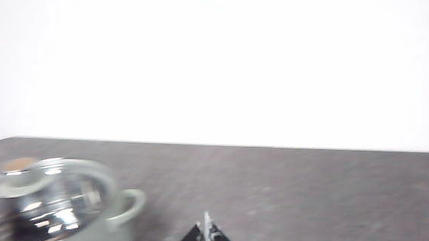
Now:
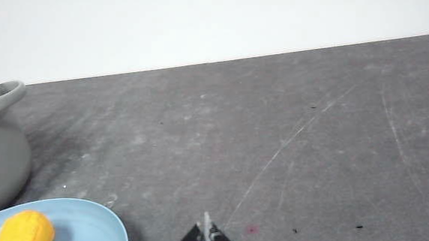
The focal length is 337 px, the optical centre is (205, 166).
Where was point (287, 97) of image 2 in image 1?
[342, 211]
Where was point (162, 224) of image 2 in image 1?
out of view
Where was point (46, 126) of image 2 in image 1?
hidden
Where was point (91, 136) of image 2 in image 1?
[172, 216]
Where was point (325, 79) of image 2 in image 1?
[379, 197]
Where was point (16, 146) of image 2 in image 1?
[126, 238]
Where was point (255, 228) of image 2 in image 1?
out of view
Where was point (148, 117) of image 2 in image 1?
[219, 205]
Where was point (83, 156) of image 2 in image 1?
[166, 239]
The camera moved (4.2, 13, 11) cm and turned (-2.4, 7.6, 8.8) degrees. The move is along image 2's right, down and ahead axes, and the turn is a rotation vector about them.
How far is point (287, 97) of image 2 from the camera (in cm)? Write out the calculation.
Same point in image 1: (342, 211)
Lens distortion: small
Corrected for the turn = (342, 211) rotated by (2.4, -7.6, -8.8) degrees = (296, 178)
Shift in y = 178 − 97 = 81 px
Pixels from centre = 178 − 166 = 12 px
Depth = (focal length × move down − pixels from centre × move ahead) ÷ shift = (337 × 13 − 12 × 11) ÷ 81 = (4381 − 132) ÷ 81 = 4249 ÷ 81 = 52.5 cm
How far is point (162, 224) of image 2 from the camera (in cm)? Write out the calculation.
Same point in image 1: out of view, so can't triangulate
Depth by eye ≈ 32.4 cm
